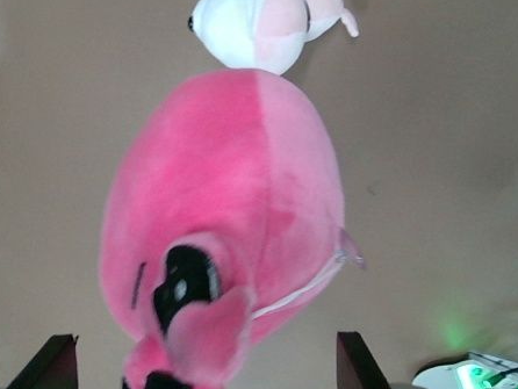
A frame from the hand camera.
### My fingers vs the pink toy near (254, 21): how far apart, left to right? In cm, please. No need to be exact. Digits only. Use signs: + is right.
+3

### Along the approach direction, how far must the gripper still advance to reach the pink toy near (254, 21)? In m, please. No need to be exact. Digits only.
0.27

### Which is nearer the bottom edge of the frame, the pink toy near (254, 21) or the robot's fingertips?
the robot's fingertips

